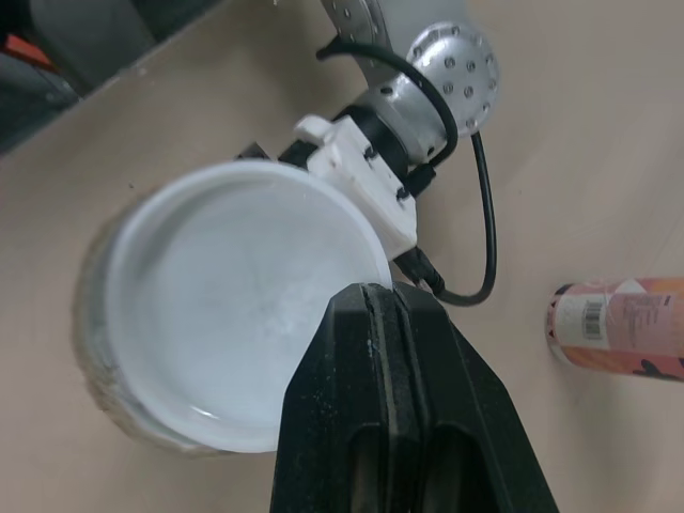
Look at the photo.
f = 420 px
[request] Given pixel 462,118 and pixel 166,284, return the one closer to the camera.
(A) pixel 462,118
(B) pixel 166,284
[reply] (B)
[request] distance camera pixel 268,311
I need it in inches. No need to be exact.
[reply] 4 in
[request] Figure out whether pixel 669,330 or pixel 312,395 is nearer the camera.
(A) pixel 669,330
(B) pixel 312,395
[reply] (B)
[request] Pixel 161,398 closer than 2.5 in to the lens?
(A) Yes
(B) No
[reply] (B)
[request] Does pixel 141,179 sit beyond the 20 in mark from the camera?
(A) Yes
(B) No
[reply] (B)
